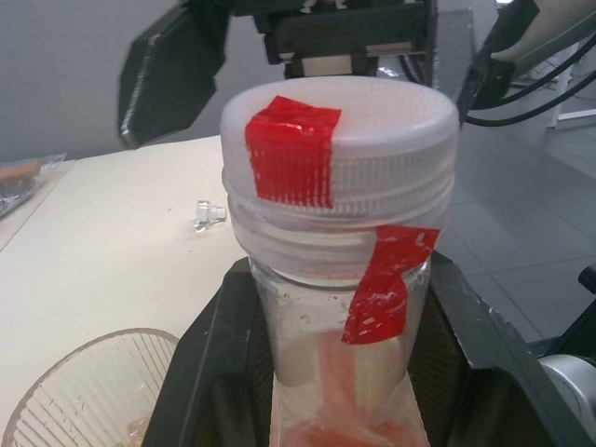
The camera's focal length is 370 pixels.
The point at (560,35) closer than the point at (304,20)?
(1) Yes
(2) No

2

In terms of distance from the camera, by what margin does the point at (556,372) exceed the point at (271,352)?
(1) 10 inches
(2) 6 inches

1

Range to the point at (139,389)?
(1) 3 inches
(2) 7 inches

2

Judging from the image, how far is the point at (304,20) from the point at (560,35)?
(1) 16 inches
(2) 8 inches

2

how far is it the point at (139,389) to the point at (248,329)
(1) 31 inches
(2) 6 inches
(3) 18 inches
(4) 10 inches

2

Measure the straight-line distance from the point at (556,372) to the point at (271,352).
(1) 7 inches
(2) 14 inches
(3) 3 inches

2

